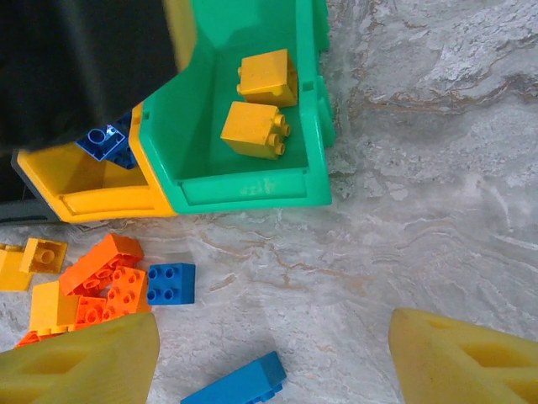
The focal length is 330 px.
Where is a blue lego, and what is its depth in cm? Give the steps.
Location: (171, 281)
Edges: (148, 284), (193, 284)
Size in pixels = 193 - 148 = 45 px
Physical size ≈ 3.6 cm
Distance = focal length * physical size / size in pixels = 330 * 3.6 / 45 = 26.4 cm
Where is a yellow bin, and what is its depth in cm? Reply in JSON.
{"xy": [76, 202], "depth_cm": 27.9}
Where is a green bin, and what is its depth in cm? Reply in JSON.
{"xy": [204, 178], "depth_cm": 23.5}
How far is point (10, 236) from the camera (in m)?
0.364
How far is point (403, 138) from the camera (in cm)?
23.9
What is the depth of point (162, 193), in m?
0.245
